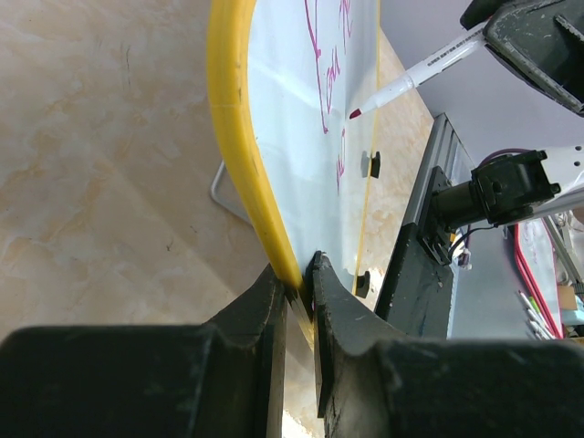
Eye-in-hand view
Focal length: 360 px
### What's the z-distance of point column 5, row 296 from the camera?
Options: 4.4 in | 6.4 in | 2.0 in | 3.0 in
6.4 in

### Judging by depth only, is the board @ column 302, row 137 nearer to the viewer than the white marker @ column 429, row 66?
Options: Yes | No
Yes

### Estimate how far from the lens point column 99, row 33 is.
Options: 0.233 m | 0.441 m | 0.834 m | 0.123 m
0.233 m

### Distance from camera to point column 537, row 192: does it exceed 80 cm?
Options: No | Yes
No

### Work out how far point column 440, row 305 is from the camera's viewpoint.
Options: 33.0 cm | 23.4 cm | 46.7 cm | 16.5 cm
46.7 cm

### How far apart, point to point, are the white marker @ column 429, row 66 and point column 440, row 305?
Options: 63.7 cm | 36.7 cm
36.7 cm

